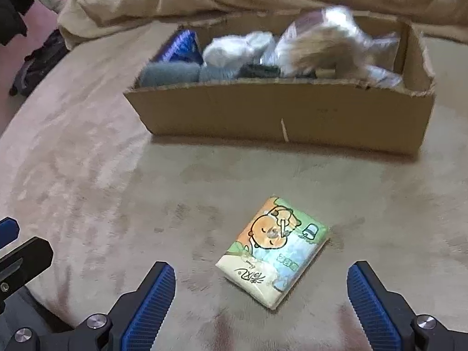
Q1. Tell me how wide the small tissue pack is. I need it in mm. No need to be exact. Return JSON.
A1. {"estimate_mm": 63}

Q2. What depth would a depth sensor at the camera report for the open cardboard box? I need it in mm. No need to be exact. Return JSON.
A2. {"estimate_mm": 199}

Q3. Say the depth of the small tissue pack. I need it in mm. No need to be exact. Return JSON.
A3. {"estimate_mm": 173}

